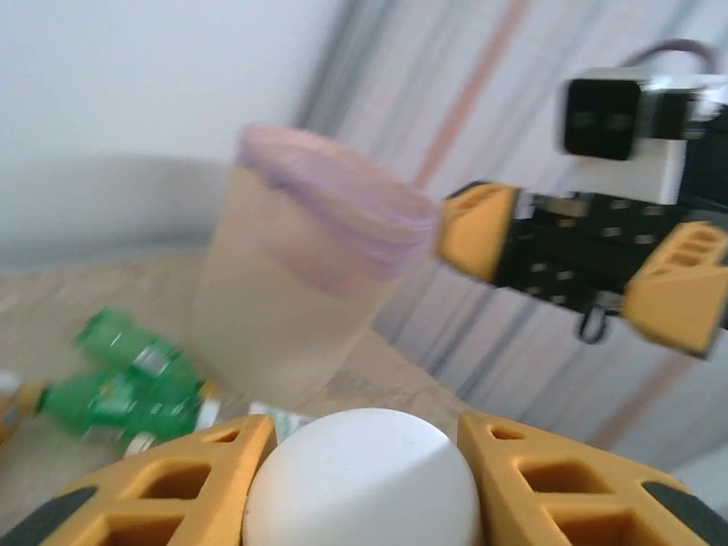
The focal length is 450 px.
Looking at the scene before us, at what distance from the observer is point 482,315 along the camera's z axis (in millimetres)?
837

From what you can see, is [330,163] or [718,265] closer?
[718,265]

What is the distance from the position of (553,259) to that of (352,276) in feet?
0.826

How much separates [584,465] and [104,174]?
798mm

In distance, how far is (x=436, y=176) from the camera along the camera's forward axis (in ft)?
2.780

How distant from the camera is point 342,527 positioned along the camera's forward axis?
0.216 feet

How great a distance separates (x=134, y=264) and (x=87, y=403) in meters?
0.340

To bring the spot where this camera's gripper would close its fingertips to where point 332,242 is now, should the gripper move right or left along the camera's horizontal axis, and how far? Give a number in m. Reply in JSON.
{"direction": "left", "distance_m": 0.028}

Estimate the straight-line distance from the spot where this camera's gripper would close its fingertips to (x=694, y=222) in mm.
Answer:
208

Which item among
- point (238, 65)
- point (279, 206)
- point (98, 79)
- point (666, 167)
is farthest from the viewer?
point (238, 65)

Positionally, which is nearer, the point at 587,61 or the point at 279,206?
the point at 279,206

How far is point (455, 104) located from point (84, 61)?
1.930 feet

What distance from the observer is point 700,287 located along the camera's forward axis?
164 mm

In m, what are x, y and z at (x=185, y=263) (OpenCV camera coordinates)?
(-0.304, -0.012, 0.776)

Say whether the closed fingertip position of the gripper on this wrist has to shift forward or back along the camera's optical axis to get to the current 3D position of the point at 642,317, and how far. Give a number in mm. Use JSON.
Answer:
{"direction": "forward", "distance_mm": 75}

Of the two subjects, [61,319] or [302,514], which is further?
[61,319]

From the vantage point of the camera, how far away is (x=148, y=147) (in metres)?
0.739

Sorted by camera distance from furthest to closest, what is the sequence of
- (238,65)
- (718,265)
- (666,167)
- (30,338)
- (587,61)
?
(238,65), (587,61), (30,338), (666,167), (718,265)

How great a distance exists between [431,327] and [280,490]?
2.748 feet

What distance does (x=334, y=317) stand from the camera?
0.508 m

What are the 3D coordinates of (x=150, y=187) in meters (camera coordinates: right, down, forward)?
(-0.373, -0.149, 0.789)

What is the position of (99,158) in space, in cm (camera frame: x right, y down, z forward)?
(-40.4, -17.3, 68.2)

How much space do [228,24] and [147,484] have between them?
0.796 meters

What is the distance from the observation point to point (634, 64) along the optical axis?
2.202 feet

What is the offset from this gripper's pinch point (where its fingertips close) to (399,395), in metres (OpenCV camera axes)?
(0.066, 0.172, 0.639)

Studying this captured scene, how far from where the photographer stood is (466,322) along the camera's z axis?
2.803 ft

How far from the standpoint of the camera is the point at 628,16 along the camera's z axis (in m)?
0.665
